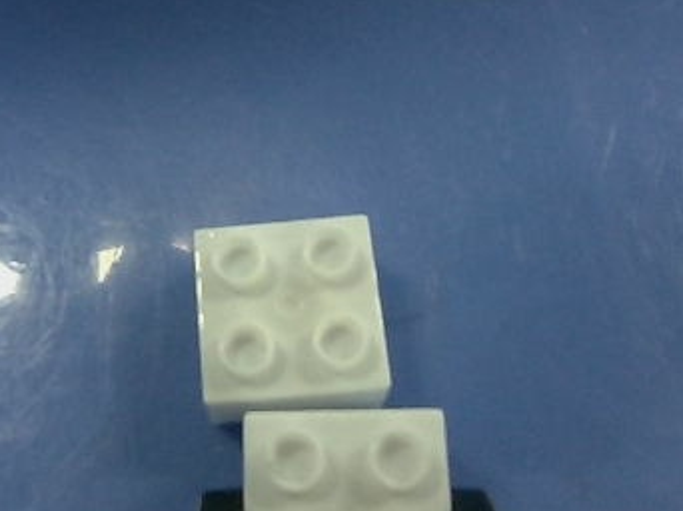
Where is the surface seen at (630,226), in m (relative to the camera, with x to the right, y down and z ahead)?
(0.058, -0.006, 0.192)

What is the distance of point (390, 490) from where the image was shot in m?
0.15

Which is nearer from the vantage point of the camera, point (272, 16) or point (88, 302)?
point (88, 302)

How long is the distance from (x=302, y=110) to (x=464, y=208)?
0.130 feet

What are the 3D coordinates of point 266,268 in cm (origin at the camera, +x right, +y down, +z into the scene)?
(-1.3, 0.2, 16.1)

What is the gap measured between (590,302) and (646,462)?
3.1 centimetres

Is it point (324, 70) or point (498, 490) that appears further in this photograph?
point (324, 70)

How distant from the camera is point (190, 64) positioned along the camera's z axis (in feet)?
0.65

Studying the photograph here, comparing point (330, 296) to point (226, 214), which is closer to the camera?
point (330, 296)

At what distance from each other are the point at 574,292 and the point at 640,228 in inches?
0.80

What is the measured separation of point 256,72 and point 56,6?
0.156 feet

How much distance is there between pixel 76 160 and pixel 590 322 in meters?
0.11

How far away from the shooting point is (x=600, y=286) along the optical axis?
187 millimetres

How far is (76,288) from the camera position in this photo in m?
0.18

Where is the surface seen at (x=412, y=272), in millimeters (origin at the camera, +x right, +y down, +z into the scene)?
(14, 3, 185)

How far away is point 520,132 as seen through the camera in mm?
198

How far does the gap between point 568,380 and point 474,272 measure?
1.06 inches

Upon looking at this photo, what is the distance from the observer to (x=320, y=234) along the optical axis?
0.16 m

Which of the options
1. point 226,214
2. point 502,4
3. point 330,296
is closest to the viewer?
point 330,296

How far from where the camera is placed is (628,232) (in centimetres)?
19.2

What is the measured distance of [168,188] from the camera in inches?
7.37

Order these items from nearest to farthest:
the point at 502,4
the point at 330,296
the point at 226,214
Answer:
the point at 330,296
the point at 226,214
the point at 502,4

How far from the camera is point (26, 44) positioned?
7.72 inches
